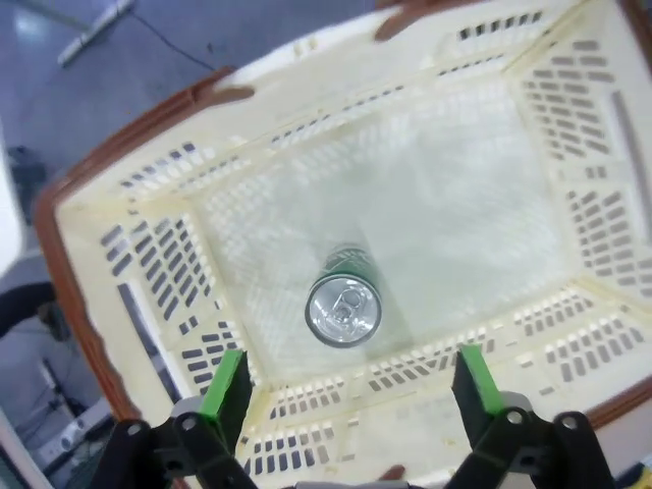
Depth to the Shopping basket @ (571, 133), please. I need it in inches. about 9.8in
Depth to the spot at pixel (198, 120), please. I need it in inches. about 7.0in
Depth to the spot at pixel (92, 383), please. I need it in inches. about 57.2in
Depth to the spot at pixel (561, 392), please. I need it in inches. about 7.7in
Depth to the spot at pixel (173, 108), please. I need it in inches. about 6.3in
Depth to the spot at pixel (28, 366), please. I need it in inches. about 59.6in
